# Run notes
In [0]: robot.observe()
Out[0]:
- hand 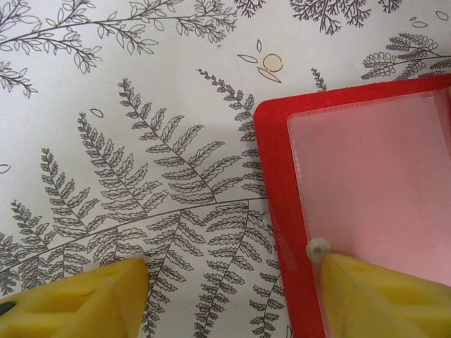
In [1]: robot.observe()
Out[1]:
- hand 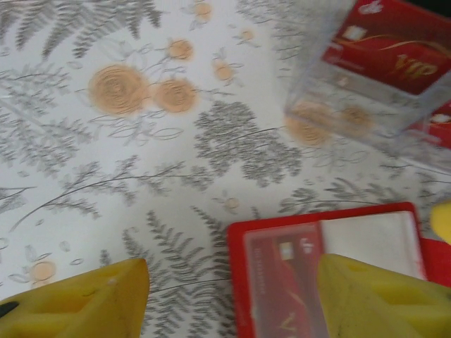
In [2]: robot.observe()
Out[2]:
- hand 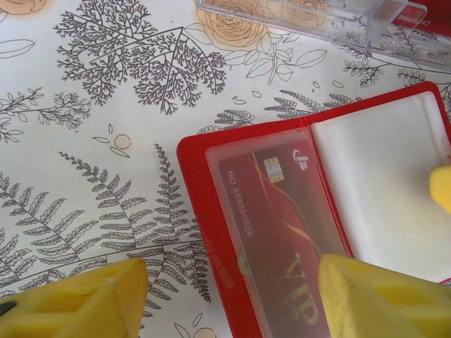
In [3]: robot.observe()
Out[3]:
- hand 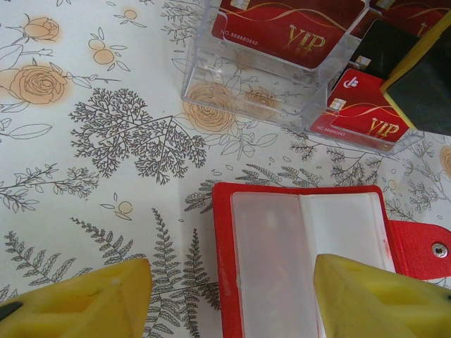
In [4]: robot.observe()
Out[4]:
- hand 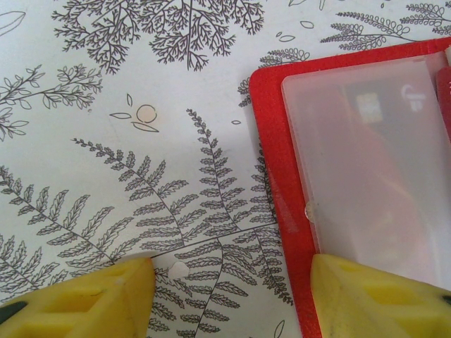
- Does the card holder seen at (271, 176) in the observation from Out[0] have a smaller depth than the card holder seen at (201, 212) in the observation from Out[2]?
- Yep.
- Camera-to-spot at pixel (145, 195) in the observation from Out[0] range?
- ~0.098 meters.
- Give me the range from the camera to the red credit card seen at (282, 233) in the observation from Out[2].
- ~0.125 meters.
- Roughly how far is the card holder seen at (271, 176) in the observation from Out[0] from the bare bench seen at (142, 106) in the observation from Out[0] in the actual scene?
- ~0.054 meters.
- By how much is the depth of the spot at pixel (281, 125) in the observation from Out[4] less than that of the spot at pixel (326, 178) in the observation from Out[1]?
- 0.115 meters.
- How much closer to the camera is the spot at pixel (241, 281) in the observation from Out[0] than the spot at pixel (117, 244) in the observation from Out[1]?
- 0.080 meters.
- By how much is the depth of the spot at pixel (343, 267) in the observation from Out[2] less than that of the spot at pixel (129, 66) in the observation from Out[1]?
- 0.126 meters.
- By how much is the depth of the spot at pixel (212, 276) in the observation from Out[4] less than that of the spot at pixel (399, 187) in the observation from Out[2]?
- 0.044 meters.
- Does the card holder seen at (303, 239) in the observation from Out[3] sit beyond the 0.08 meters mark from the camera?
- Yep.
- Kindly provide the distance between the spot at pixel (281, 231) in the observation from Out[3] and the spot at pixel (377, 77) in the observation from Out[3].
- ~0.133 meters.
